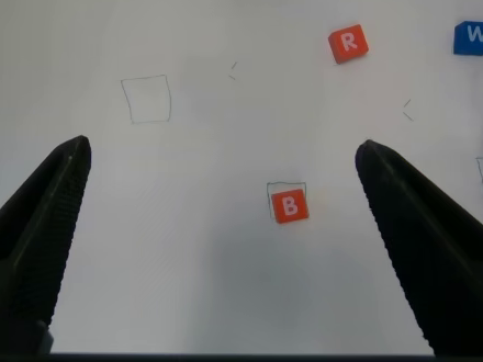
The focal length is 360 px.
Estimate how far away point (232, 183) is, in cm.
36.8
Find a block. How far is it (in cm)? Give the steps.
Pixel: (347, 38)
Opposite edges: (331, 49), (364, 38)
Apparent span = √((364 - 331)² + (49 - 38)²) = 35 px
Physical span ≈ 3.3 cm
Distance = focal length × physical span / apparent span = 360 × 3.3 / 35 = 33.9 cm
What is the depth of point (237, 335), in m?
0.357
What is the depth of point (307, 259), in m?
0.359
